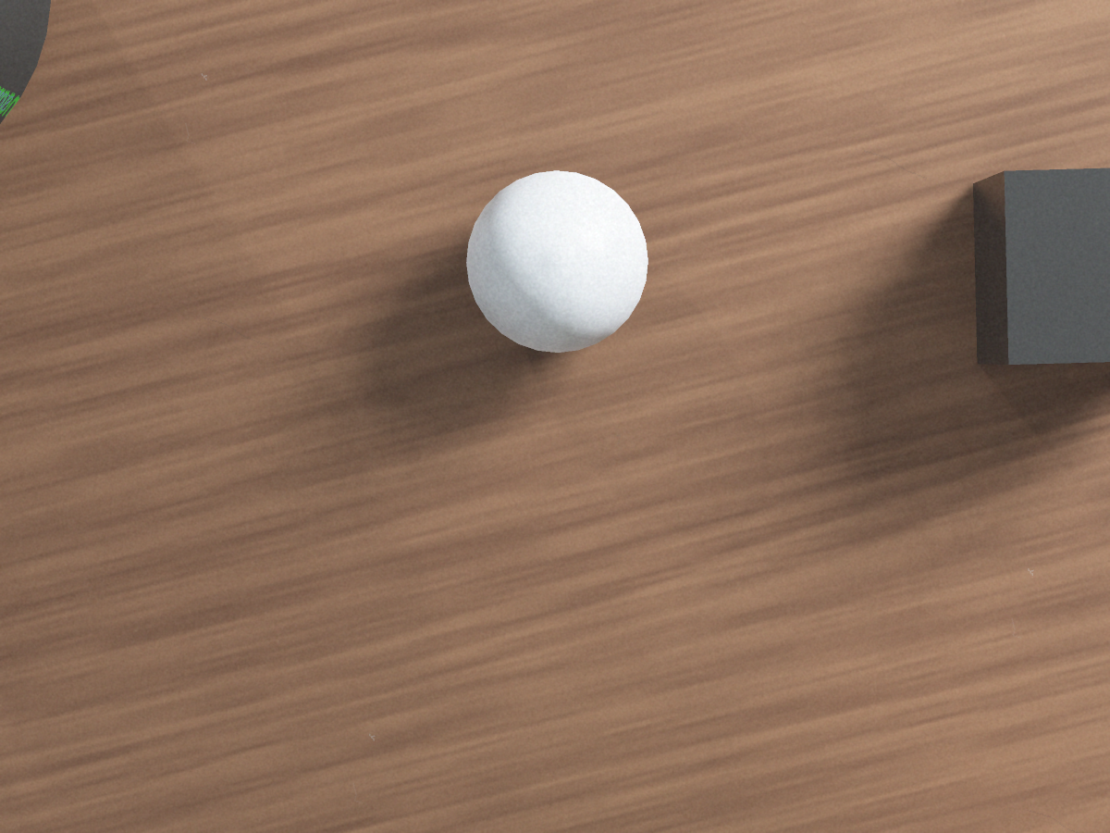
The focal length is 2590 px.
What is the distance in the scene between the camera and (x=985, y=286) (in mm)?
576

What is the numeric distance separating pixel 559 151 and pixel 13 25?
0.124m

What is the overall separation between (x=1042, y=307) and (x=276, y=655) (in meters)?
0.189

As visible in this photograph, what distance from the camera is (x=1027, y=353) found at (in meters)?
0.549

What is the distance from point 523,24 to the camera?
58.8cm

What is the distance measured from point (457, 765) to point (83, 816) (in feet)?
0.283

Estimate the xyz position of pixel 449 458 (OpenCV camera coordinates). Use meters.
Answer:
(-0.024, 0.010, 0.591)

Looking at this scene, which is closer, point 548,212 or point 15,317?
point 548,212

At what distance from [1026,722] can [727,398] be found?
0.101 meters

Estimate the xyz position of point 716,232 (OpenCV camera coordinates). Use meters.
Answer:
(0.037, -0.042, 0.589)

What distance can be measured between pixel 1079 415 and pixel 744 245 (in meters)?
0.085

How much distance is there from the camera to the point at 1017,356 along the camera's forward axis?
1.801ft

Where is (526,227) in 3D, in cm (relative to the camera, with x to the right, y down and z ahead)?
(-0.6, -4.0, 55.2)

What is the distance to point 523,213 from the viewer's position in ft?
1.817

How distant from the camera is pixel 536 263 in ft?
1.805

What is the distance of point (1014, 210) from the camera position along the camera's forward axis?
54.8 centimetres

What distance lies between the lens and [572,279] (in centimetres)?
55.0

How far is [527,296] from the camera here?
0.553 m

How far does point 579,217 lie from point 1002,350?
9.5 cm
